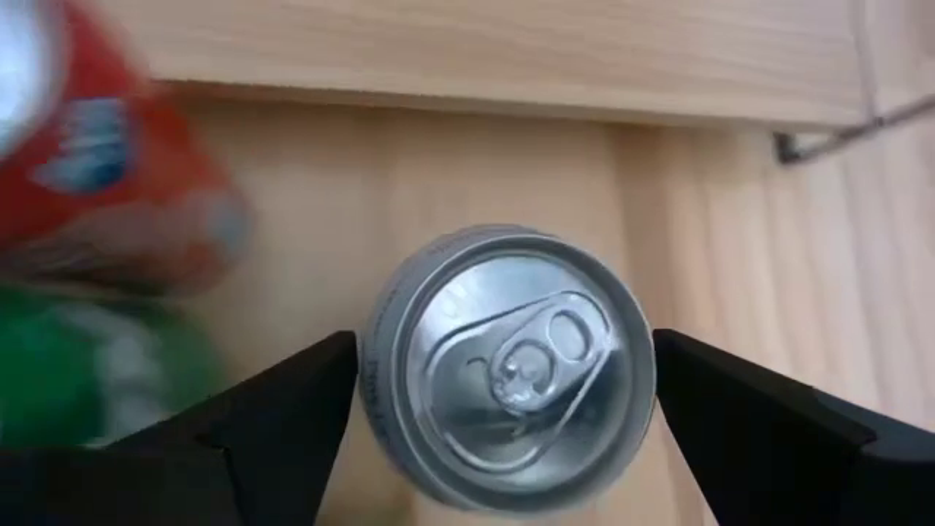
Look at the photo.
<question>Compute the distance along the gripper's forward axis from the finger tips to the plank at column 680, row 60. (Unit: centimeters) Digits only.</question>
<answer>13.5</answer>
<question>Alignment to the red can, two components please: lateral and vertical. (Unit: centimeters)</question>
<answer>left 9.7, then up 2.5</answer>
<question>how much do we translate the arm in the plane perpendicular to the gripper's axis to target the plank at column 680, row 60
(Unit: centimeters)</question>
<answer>right 8.6, then up 6.8</answer>
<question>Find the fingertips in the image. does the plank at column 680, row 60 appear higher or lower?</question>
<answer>higher</answer>
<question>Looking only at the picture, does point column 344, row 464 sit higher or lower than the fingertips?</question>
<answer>lower</answer>
